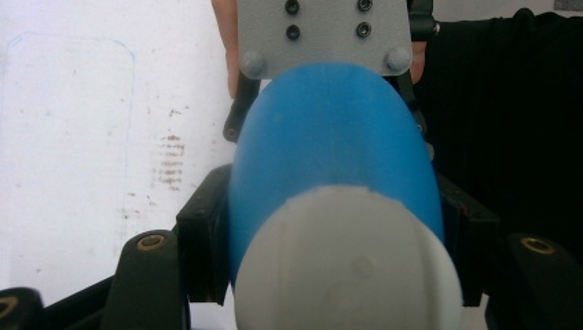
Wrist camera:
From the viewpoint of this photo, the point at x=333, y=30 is 10 centimeters away.
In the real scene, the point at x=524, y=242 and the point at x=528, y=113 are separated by 41 centimeters, point to point.
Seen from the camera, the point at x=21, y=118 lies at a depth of 40 centimeters.
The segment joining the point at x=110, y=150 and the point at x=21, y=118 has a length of 13 centimeters.
